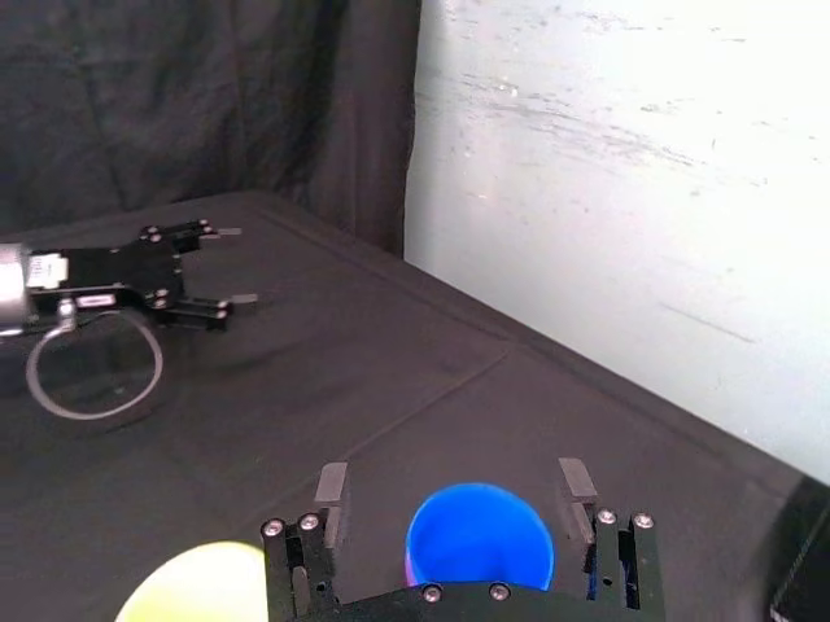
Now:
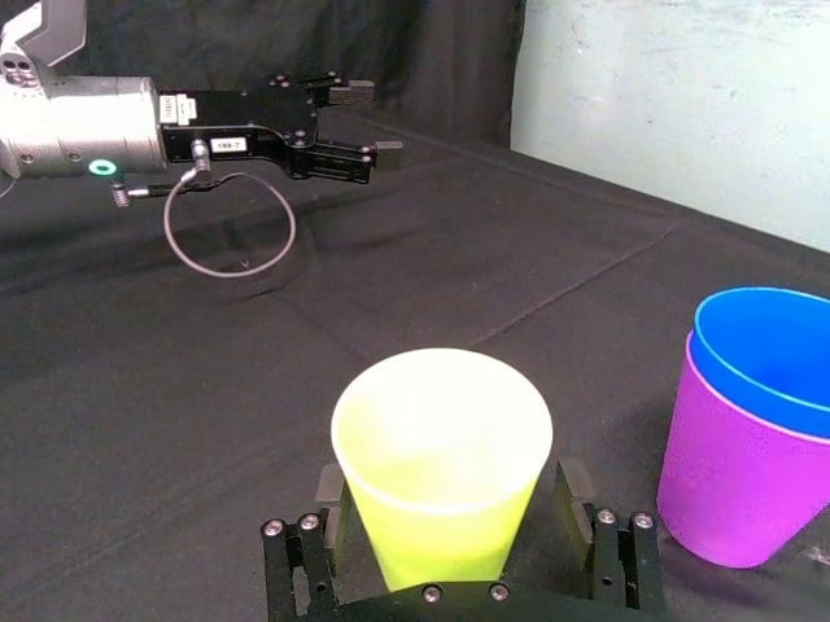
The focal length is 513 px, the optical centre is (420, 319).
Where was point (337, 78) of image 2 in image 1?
[207, 226]
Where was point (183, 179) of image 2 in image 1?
[48, 336]
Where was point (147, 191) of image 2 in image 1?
[20, 330]
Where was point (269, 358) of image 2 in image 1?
[123, 498]
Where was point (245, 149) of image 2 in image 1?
[112, 303]
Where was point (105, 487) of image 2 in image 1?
out of view
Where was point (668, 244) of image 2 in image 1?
[501, 369]
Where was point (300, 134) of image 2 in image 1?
[161, 293]
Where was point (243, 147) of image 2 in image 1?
[110, 301]
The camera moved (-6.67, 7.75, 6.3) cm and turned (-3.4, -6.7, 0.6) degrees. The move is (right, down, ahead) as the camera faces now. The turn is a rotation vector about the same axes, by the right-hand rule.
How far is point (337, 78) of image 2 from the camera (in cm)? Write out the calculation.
Same point in image 1: (207, 226)
Lens distortion: small
Corrected for the turn = (207, 226) rotated by (3.4, 6.7, -0.6) degrees = (271, 200)
Parallax in y = 200 - 78 = 122 px
Pixels from centre = 200 - 319 = -119 px
Depth = (focal length * move down - pixels from centre * move ahead) / parallax = (513 * 7.75 - (-119) * 6.3) / 122 = (3975.75 - (-749.7)) / 122 = 4725.45 / 122 = 38.7 cm
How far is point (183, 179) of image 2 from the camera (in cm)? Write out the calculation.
Same point in image 1: (48, 336)
Lens distortion: small
Corrected for the turn = (48, 336) rotated by (3.4, 6.7, -0.6) degrees = (133, 309)
Parallax in y = 309 - 179 = 130 px
Pixels from centre = 309 - 319 = -10 px
Depth = (focal length * move down - pixels from centre * move ahead) / parallax = (513 * 7.75 - (-10) * 6.3) / 130 = (3975.75 - (-63)) / 130 = 4038.75 / 130 = 31.1 cm
